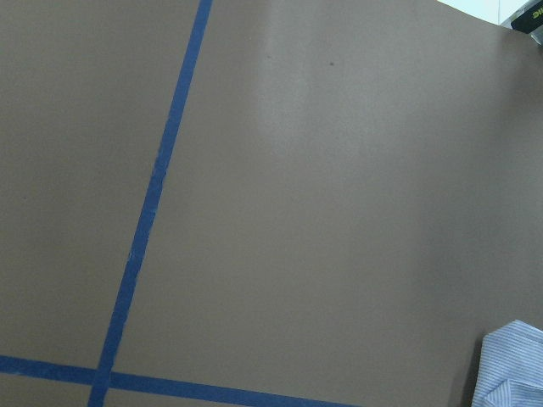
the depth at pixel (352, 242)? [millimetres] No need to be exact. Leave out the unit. 325
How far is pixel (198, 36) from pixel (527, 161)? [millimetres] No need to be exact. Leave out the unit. 341
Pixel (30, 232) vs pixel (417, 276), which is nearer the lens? pixel (30, 232)
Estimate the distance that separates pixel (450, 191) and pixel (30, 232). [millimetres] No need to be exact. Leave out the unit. 341
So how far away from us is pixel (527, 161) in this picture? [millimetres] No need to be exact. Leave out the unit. 399
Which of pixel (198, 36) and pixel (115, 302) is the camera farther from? pixel (198, 36)
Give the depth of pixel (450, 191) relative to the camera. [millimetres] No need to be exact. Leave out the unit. 364
